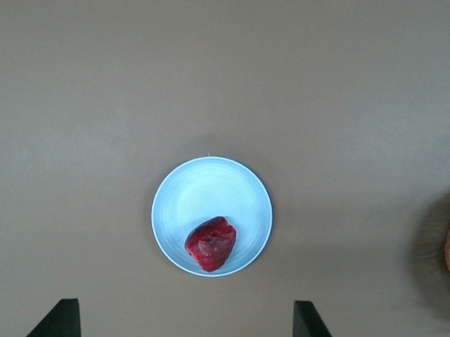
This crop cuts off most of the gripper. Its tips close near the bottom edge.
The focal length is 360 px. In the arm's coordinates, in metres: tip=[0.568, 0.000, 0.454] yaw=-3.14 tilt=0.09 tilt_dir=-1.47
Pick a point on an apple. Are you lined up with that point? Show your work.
Apple: pixel (210, 244)
Where the gripper would land: (206, 226)
Gap right in the image ≈ 0.007 m
Gap up in the image ≈ -0.024 m
Image right, in the arm's axes = (cos(yaw), sin(yaw)) = (cos(-3.14), sin(-3.14)) = (-1.000, -0.002)
Image up, in the arm's axes = (-sin(yaw), cos(yaw)) = (0.002, -1.000)
Move = gap right × image right + gap up × image up = 0.007 × (-1.000, -0.002) + (-0.024) × (0.002, -1.000) = (-0.007, 0.024) m
New position = tip + move = (0.568, 0.000) + (-0.007, 0.024) = (0.561, 0.024) m
Distance to move = √((-0.007)² + 0.024²) = 0.025 m
Lined up (within 0.02 m)? 0.025 ≥ 0.02, so no
